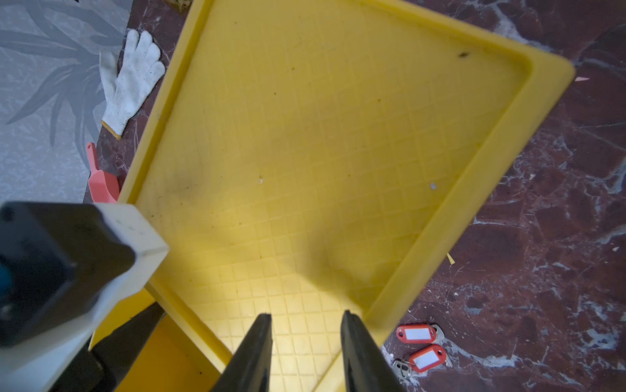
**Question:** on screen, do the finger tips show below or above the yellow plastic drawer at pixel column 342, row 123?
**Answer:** The finger tips appear below the yellow plastic drawer at pixel column 342, row 123 in the frame.

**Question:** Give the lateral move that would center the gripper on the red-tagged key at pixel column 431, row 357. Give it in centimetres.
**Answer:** Around 16.6 centimetres right.

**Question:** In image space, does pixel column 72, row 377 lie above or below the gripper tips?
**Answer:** Pixel column 72, row 377 appears below the gripper tips in the image.

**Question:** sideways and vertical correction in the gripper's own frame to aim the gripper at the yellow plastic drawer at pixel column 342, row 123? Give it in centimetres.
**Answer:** The gripper should go 1.7 centimetres right and 7.0 centimetres up.

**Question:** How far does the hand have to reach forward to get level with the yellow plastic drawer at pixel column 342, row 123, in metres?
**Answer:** Still 0.048 metres.

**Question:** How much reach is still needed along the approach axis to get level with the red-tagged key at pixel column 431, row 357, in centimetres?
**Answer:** Something like 11.1 centimetres.

